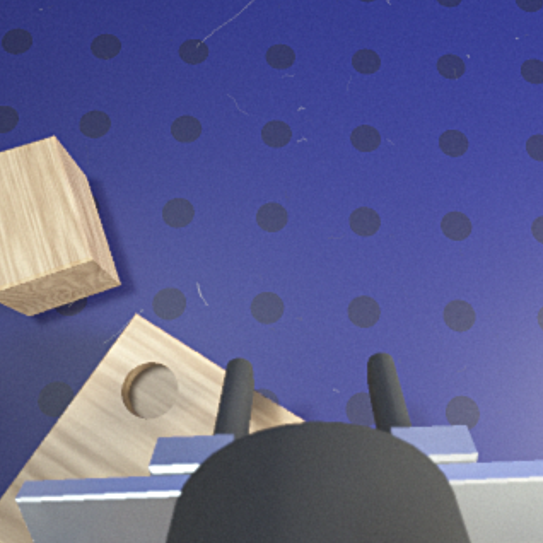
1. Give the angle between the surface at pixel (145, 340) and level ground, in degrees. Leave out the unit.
0
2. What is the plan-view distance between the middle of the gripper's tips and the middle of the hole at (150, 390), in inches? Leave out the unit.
2
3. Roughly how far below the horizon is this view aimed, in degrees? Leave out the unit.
72
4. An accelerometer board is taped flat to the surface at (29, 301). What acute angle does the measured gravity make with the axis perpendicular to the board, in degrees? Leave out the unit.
90
